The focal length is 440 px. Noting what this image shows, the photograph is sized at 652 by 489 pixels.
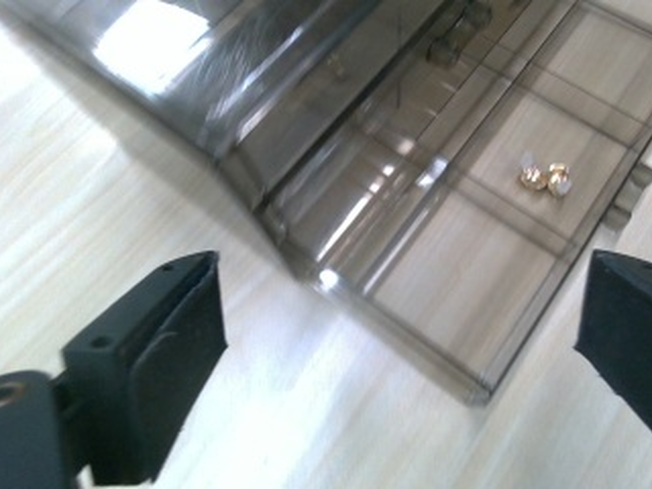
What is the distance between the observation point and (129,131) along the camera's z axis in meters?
0.237

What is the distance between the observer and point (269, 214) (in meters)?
0.146

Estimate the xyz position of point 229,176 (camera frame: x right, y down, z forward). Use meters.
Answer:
(-0.026, -0.018, 0.120)

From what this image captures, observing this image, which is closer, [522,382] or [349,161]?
[522,382]

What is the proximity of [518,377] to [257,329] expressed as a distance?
11.5 cm

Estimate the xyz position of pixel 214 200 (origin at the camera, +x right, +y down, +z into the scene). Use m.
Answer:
(-0.055, -0.022, 0.226)

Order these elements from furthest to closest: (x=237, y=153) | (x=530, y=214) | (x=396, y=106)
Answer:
1. (x=396, y=106)
2. (x=530, y=214)
3. (x=237, y=153)

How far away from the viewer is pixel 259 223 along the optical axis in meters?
0.144

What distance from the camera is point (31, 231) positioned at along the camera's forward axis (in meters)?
0.231

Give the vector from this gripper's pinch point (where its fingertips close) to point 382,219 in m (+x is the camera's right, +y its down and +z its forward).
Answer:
(0.009, -0.020, 0.098)

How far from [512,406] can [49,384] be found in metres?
0.167

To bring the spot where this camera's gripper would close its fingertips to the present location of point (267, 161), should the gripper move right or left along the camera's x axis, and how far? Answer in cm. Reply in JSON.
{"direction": "left", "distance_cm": 3.5}

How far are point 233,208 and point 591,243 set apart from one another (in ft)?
0.562

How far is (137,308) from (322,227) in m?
0.143

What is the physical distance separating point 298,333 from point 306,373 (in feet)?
0.059

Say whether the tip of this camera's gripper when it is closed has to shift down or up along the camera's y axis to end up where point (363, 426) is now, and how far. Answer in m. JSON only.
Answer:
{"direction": "down", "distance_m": 0.068}

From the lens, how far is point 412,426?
0.179 metres

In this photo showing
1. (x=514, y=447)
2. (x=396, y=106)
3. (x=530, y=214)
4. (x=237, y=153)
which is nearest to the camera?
(x=237, y=153)

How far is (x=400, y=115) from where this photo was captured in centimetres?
22.8

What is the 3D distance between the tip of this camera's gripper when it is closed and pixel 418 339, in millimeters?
88

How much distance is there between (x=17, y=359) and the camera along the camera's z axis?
0.210 m

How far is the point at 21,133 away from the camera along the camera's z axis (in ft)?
0.824

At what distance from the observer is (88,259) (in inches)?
8.78

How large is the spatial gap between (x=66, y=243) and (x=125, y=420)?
0.624ft

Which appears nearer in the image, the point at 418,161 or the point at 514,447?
the point at 514,447

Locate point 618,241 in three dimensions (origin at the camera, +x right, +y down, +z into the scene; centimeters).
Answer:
(13.5, -0.1, 19.3)

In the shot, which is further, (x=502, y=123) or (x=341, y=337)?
(x=502, y=123)
